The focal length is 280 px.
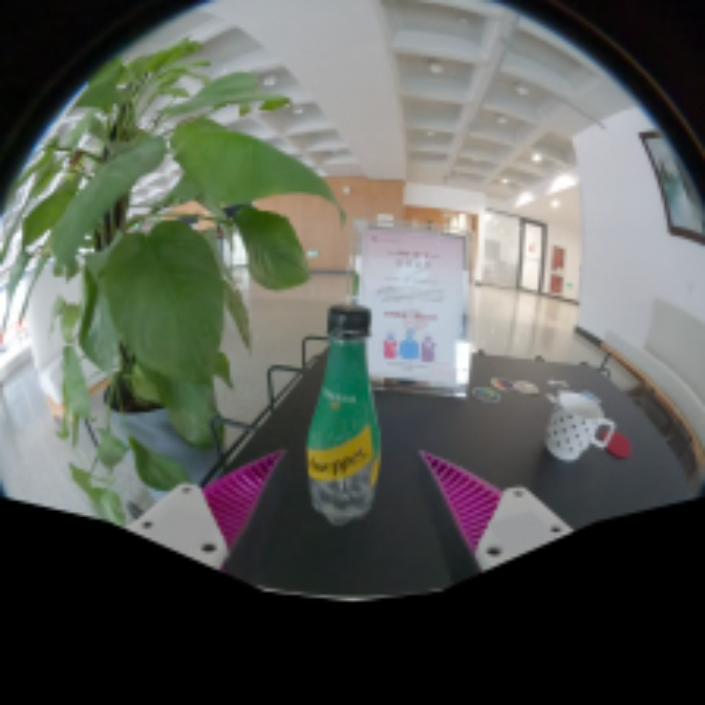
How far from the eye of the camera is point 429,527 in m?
0.232

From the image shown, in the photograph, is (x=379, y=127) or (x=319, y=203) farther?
(x=319, y=203)

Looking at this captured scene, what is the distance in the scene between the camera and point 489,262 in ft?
23.281

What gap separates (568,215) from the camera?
4.875m

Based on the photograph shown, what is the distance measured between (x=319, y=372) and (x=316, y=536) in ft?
1.266

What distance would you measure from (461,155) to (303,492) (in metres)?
6.125

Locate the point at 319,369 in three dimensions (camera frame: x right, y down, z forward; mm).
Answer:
(-73, 39, 597)

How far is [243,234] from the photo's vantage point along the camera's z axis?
0.491 metres

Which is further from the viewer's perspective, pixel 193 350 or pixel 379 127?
pixel 379 127

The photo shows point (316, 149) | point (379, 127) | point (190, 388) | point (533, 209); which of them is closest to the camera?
point (190, 388)

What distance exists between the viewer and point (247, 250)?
19.89 inches

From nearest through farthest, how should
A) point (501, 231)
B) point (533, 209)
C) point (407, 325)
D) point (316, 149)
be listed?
1. point (407, 325)
2. point (316, 149)
3. point (533, 209)
4. point (501, 231)

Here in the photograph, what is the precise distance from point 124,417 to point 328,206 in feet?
25.318

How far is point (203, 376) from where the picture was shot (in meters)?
0.342

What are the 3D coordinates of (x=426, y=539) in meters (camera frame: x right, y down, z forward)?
(0.072, 0.185, 0.216)

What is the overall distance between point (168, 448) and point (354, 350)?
0.492 metres

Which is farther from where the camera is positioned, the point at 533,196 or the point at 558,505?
the point at 533,196

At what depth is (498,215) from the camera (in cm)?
657.3

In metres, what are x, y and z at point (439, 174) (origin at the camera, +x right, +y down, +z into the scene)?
(2.173, -4.469, 5.643)

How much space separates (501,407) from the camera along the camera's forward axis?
459mm

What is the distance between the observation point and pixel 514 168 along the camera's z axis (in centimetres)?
419.5

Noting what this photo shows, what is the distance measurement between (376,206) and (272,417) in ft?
24.669

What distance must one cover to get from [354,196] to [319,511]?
25.578 ft
